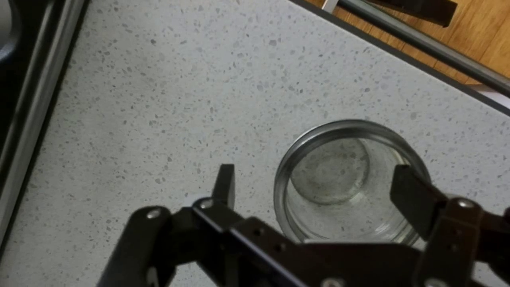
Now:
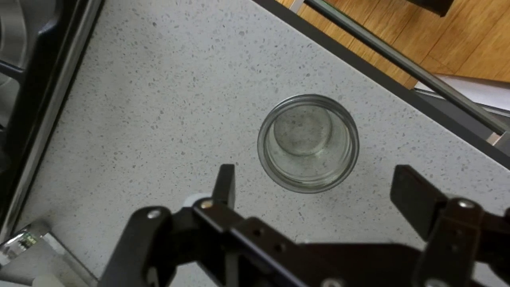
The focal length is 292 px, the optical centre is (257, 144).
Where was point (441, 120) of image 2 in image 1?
out of view
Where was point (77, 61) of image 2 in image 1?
[50, 102]
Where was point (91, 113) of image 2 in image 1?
[72, 169]
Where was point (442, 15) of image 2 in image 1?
[445, 25]
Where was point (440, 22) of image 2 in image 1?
[442, 32]
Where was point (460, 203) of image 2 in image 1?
on the gripper
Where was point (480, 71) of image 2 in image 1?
hidden
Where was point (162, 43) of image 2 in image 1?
[165, 66]
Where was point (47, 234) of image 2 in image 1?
out of view
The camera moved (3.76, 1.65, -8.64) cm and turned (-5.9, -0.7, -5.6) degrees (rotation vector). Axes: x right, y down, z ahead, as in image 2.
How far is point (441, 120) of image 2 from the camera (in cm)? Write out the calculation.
In image 1: out of view, so can't triangulate
Estimated depth ≈ 31.0 cm
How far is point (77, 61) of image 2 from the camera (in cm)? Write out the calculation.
In image 1: (50, 102)
Lens distortion: small
Without the rotation = (50, 102) rotated by (5.9, 0.7, 5.6) degrees = (57, 51)
Shift in x = 57 - 77 = -20 px
Pixels from centre = 57 - 257 = -200 px
Depth = (focal length · move right - pixels from centre · move ahead) / shift = (292 · 3.76 - (-200) · (-8.64)) / (-20) = (1097.92 - 1728) / (-20) = -630.08 / (-20) = 31.5 cm
